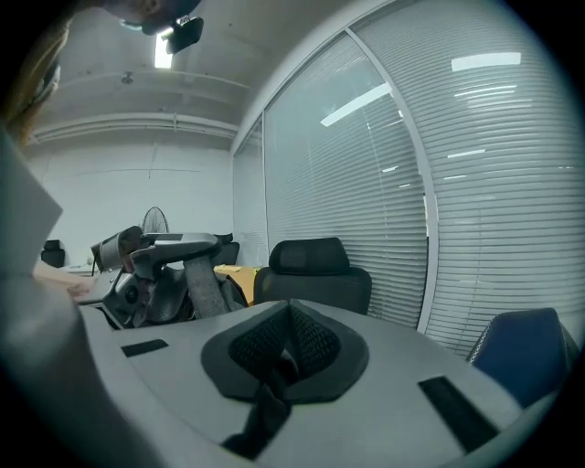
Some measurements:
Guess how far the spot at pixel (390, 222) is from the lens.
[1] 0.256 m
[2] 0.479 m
[2]
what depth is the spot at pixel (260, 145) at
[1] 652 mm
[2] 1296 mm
[2]
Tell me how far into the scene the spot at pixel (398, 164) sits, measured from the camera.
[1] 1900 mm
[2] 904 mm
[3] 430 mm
[3]
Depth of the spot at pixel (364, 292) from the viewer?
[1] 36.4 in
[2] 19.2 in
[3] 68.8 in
[2]
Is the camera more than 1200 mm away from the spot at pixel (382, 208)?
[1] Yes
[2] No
[2]
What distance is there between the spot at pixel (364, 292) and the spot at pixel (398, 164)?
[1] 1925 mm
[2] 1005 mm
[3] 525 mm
[3]
